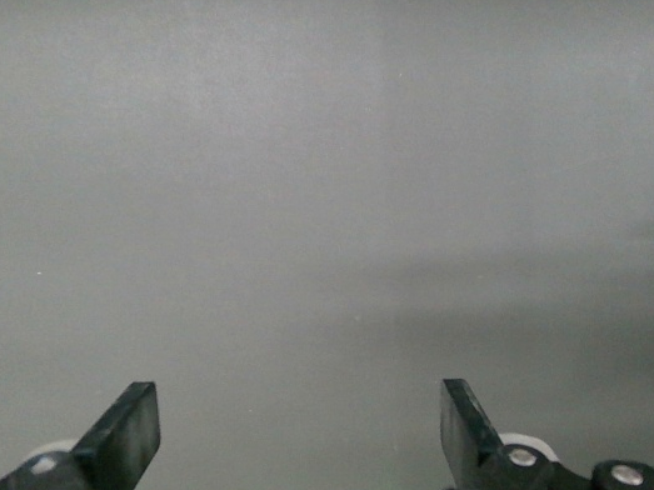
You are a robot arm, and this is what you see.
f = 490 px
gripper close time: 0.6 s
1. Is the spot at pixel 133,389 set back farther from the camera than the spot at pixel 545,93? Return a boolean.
False
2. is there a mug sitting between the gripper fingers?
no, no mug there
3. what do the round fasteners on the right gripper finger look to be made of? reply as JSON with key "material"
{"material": "metal"}
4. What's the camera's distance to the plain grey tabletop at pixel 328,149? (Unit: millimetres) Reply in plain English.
The camera is 560 mm from the plain grey tabletop at pixel 328,149.
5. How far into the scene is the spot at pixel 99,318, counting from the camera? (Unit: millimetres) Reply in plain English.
Its depth is about 605 mm.
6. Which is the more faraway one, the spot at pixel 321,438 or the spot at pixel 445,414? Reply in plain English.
Probably the spot at pixel 321,438.
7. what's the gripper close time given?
The gripper close time is 0.6 s.
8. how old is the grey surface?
can't tell from the photo
